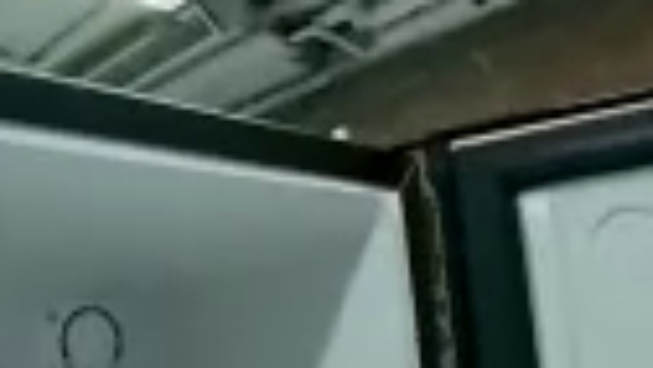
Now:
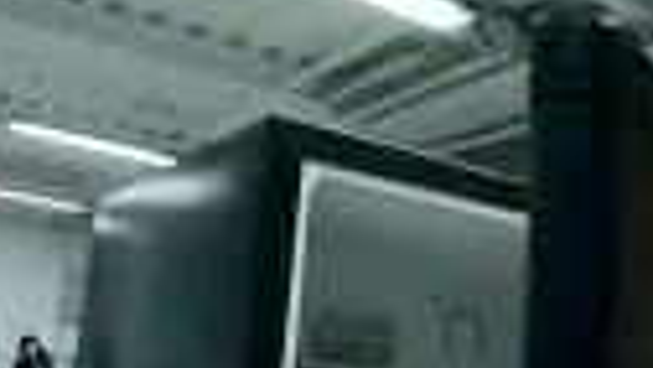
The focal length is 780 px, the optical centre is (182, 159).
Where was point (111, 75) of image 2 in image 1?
out of view
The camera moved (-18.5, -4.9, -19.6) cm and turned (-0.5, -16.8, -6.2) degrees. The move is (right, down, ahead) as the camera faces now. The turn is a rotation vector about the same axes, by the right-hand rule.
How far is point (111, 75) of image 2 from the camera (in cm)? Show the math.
In image 1: out of view, so can't triangulate
Estimated depth: about 452.2 cm
